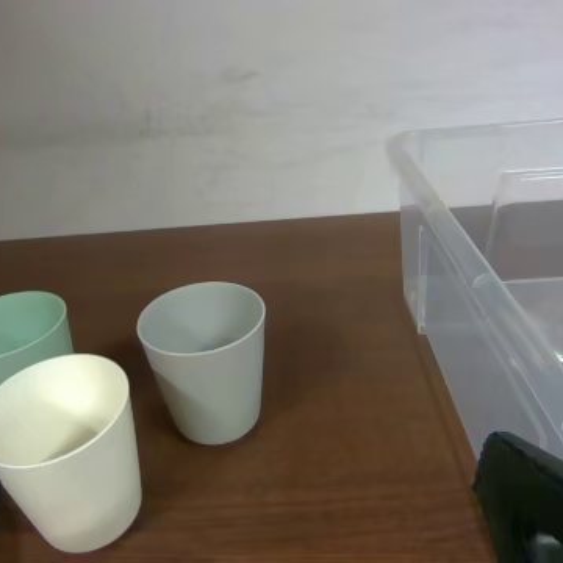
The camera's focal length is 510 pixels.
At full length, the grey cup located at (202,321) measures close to 102 millimeters.
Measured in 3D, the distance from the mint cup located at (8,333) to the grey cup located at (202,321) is 138 millimeters.
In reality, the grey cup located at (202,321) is 64 millimeters wide.
